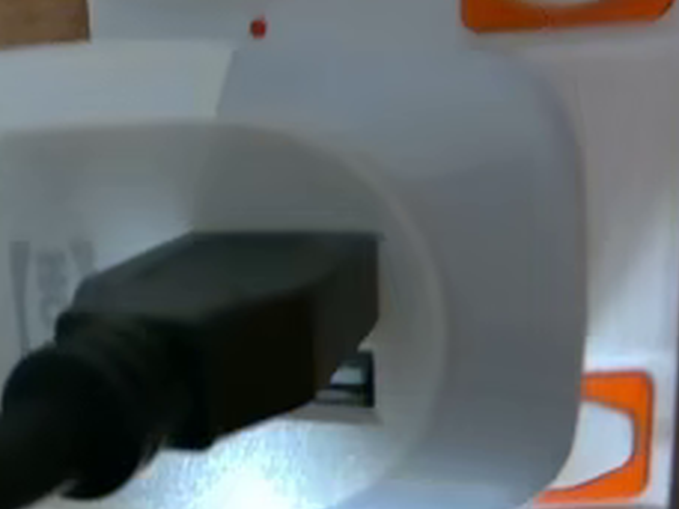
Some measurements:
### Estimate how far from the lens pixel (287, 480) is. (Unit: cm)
About 8.8 cm

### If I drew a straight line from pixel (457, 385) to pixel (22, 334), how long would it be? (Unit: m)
About 0.043 m

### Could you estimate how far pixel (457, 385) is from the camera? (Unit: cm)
About 8.4 cm

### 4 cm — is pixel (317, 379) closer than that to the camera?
No

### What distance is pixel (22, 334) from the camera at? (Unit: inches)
About 3.8 in

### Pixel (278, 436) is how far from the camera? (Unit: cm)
About 8.7 cm

